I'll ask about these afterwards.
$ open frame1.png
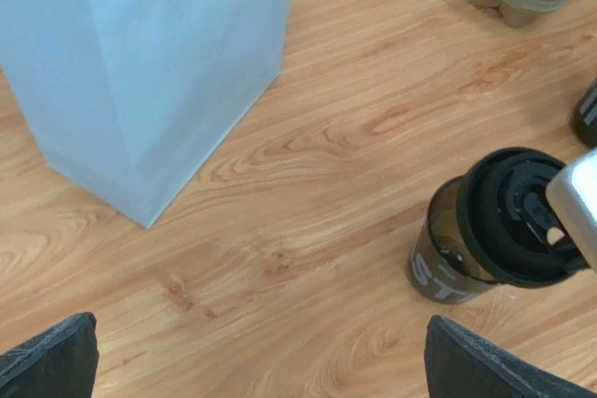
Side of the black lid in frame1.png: right.
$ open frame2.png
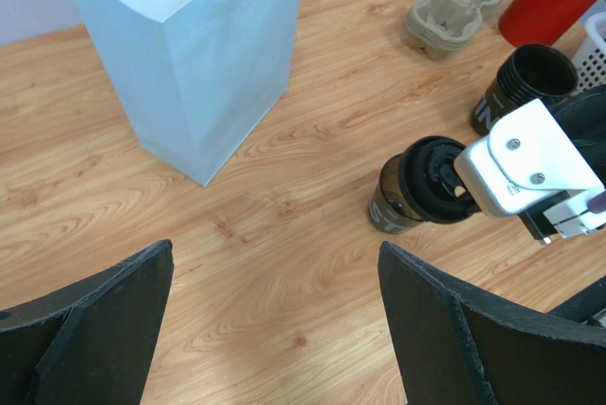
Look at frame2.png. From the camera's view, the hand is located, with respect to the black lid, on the left.
